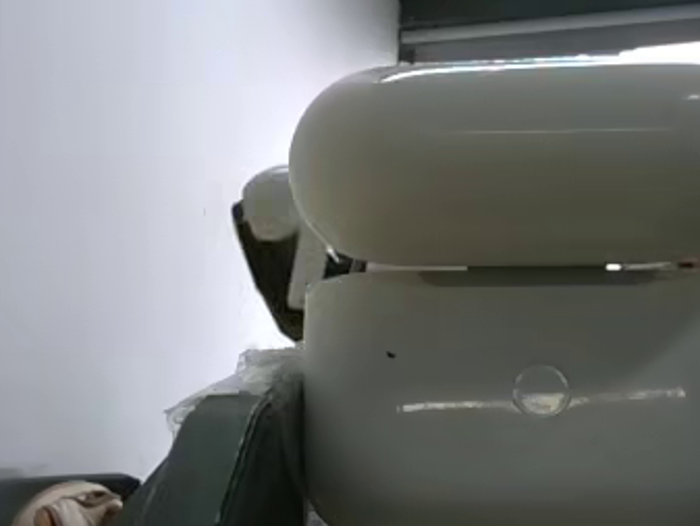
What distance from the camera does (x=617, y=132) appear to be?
0.255 ft

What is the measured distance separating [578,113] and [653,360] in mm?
28

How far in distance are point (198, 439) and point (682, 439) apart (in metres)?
0.048

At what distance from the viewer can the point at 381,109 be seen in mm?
81

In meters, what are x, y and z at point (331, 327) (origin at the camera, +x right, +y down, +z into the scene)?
(-0.002, 0.007, 0.092)

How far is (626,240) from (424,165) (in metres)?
0.023

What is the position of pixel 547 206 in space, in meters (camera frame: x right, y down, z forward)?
(0.020, -0.006, 0.082)

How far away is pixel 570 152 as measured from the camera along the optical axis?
0.259ft

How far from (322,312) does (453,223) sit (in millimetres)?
19

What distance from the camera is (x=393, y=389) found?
8.8 centimetres

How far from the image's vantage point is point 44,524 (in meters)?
1.132

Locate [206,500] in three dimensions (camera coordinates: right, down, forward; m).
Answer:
(-0.012, 0.020, 0.068)

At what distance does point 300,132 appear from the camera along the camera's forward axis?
90 millimetres

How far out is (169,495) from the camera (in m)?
0.069

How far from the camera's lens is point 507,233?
8.5 centimetres

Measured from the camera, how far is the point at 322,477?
0.090 meters

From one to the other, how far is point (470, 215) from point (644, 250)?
0.75 inches

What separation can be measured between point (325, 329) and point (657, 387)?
37 millimetres
